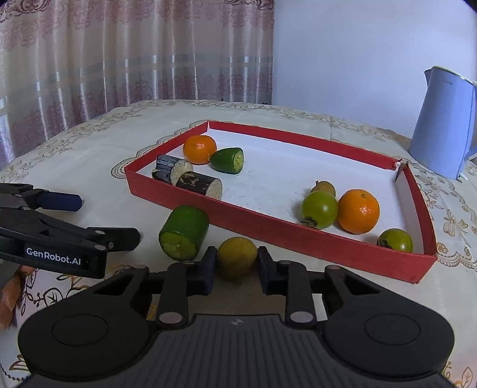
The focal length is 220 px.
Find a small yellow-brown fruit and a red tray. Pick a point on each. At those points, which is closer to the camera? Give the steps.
Small yellow-brown fruit: pixel (236, 258), depth: about 12.6 cm
Red tray: pixel (268, 228), depth: about 16.8 cm
Depths: 12.6 < 16.8
Closer to the camera: small yellow-brown fruit
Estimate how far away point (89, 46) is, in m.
0.554
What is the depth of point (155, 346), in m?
0.043
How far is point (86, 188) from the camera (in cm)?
24.5
